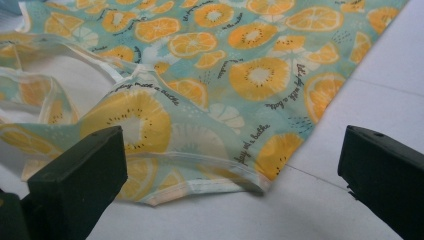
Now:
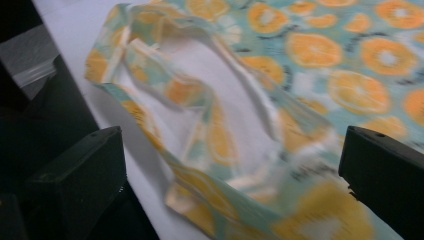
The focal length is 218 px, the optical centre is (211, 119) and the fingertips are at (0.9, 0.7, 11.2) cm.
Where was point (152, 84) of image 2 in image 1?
[10, 98]
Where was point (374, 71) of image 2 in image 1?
[205, 27]
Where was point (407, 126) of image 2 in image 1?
[228, 53]
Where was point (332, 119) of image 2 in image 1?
[173, 69]
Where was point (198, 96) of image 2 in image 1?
[49, 89]
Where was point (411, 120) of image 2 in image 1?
[232, 48]
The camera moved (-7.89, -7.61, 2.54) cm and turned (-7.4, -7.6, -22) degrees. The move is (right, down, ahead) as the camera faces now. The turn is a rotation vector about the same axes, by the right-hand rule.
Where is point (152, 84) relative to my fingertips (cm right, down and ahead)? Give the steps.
Same point in image 1: (10, 98)
Lens distortion: small
With the camera's turn undone = (10, 98) rotated by (7.4, 7.6, 22) degrees = (76, 8)
Disparity in x = 76 - 152 = -76 px
Pixels from centre = 76 - 211 = -135 px
Depth = (focal length · move right - pixels from centre · move ahead) / disparity = (218 · (-7.89) - (-135) · 2.54) / (-76) = (-1720.02 - (-342.9)) / (-76) = -1377.12 / (-76) = 18.1 cm
Right of the camera = (x - centre x) · depth / focal length = (152 - 211) · 18.1 / 218 = -4.9 cm
Down from the camera = (y - centre y) · depth / focal length = (84 - 119) · 18.1 / 218 = -2.9 cm
From the fingertips = (right, down, depth) - fingertips = (-4.9, -2.9, 18.1) - (0.9, 0.7, 11.2) = (-5.8, -3.6, 6.9) cm
Between the fingers? no
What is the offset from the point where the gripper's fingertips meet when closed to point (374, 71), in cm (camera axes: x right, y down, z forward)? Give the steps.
Same point in image 1: (205, 27)
Lens distortion: small
With the camera's turn undone = (205, 27) rotated by (7.4, 7.6, 22) degrees = (278, 1)
Disparity in x = 278 - 374 = -96 px
Pixels from centre = 278 - 211 = 67 px
Depth = (focal length · move right - pixels from centre · move ahead) / disparity = (218 · (-7.89) - 67 · 2.54) / (-96) = (-1720.02 - 170.18) / (-96) = -1890.2 / (-96) = 19.7 cm
Right of the camera ≈ 14.9 cm
Down from the camera ≈ -4.4 cm
From the fingertips = (right, down, depth) - fingertips = (14.9, -4.4, 19.7) - (0.9, 0.7, 11.2) = (14.0, -5.1, 8.5) cm
Between the fingers? no
